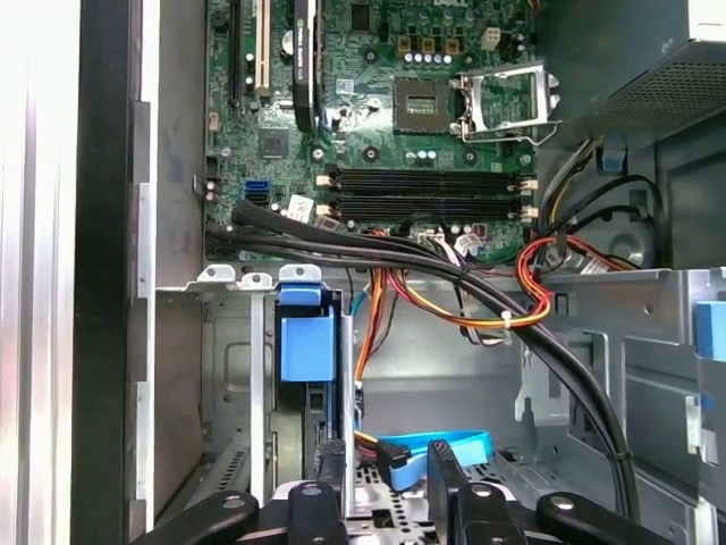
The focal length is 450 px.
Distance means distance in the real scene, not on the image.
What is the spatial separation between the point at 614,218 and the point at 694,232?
0.055 metres

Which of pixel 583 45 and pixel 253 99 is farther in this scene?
pixel 253 99

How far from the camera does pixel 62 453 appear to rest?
32.4 centimetres

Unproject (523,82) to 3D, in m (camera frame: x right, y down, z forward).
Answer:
(0.123, -0.150, 0.342)

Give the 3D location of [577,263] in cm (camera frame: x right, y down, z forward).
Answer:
(15.1, -1.0, 31.4)

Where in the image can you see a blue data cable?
(466,447)

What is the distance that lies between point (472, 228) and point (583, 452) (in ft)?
0.539

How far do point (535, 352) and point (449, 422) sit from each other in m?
0.120

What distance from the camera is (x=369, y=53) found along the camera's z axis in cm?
33.4

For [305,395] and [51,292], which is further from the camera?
[51,292]

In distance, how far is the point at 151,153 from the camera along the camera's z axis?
0.568 ft

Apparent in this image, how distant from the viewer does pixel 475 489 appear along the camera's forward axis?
113mm

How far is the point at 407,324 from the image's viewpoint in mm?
348

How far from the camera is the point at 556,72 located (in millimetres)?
319

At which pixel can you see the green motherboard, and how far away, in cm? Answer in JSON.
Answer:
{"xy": [386, 136], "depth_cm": 33.3}

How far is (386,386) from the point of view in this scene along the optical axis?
343 millimetres

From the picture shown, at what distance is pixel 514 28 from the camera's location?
0.344 meters

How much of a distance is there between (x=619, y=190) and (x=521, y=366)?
17.5cm

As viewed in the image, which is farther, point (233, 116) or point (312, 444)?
point (233, 116)
